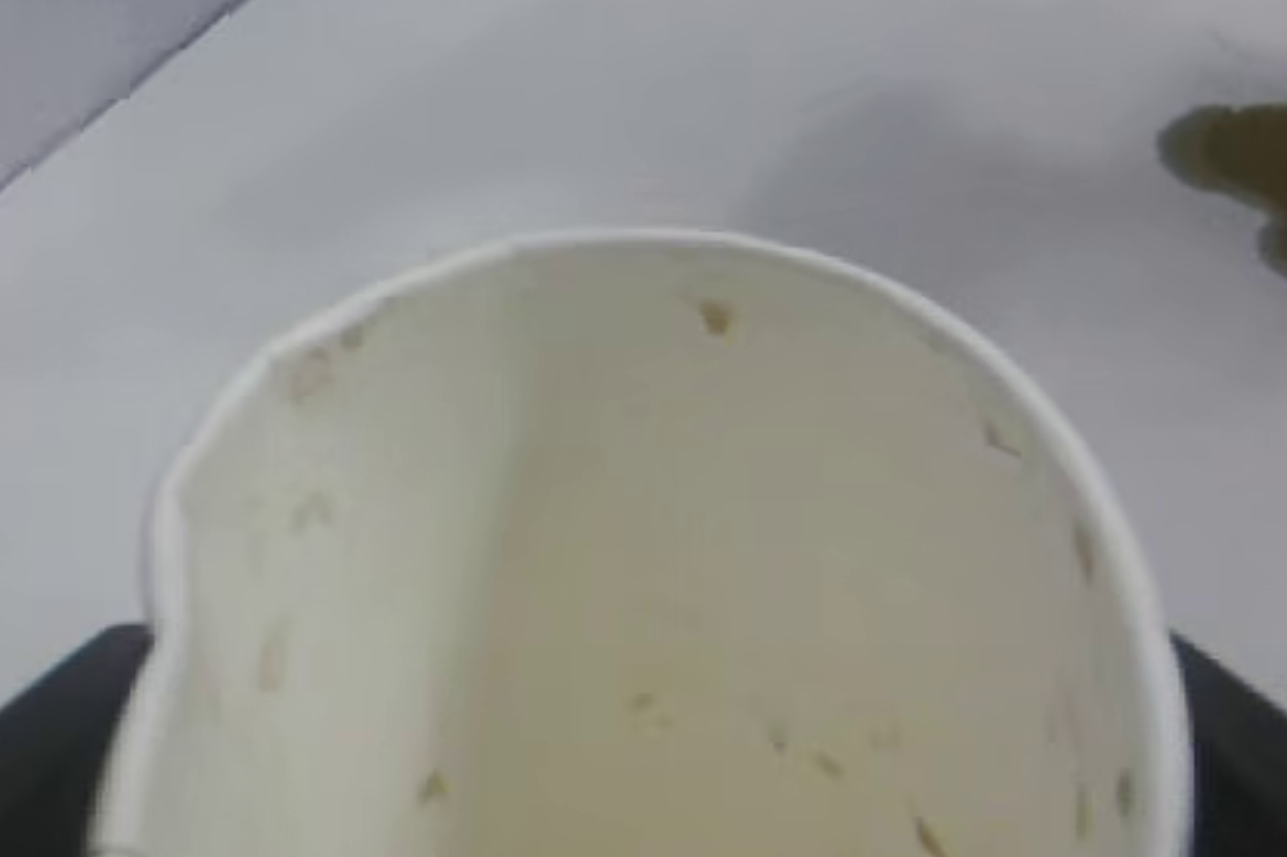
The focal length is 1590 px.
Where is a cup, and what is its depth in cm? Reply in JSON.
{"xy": [629, 490], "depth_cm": 13.4}
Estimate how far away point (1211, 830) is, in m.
0.097
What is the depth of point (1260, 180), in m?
0.344
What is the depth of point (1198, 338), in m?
0.316
